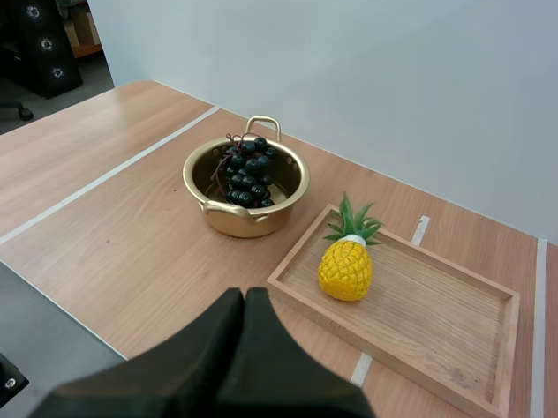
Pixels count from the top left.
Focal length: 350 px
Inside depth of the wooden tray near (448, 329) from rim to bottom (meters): 0.016
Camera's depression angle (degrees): 44
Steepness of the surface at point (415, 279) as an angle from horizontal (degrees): 1
